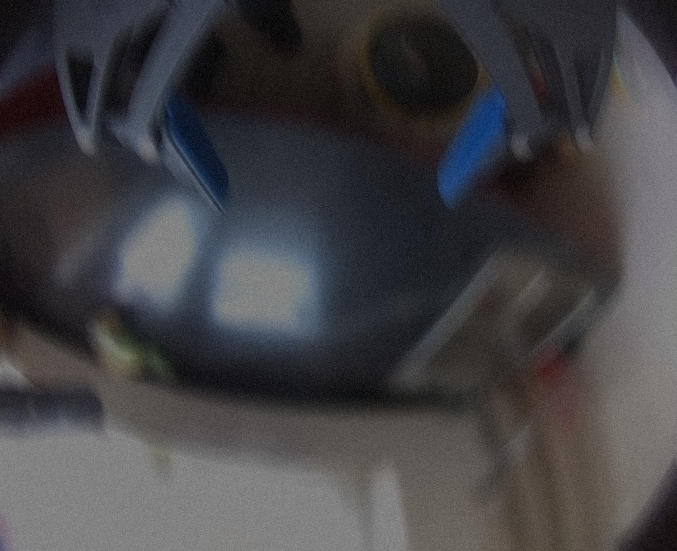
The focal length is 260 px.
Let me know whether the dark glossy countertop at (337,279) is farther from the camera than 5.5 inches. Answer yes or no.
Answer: Yes.
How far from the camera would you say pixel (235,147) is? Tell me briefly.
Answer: Measured from the camera, pixel (235,147) is 8.1 inches away.
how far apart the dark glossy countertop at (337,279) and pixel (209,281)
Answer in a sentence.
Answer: The 3D distance between the dark glossy countertop at (337,279) and pixel (209,281) comes to 6.6 inches.
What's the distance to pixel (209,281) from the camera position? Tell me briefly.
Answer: The z-distance from the camera to pixel (209,281) is 12.3 inches.
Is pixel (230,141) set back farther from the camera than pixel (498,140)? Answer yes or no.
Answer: Yes.
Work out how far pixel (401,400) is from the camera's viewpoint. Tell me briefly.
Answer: The image puts pixel (401,400) at a depth of 23.1 inches.
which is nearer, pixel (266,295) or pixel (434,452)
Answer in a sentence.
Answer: Of the two, pixel (266,295) and pixel (434,452), the one nearest the camera is pixel (266,295).
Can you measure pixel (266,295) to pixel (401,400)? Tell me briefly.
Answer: The Euclidean distance from pixel (266,295) to pixel (401,400) measures 18.0 inches.
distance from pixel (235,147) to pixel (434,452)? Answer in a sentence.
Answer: A string stretched from pixel (235,147) to pixel (434,452) would measure 27.9 inches.
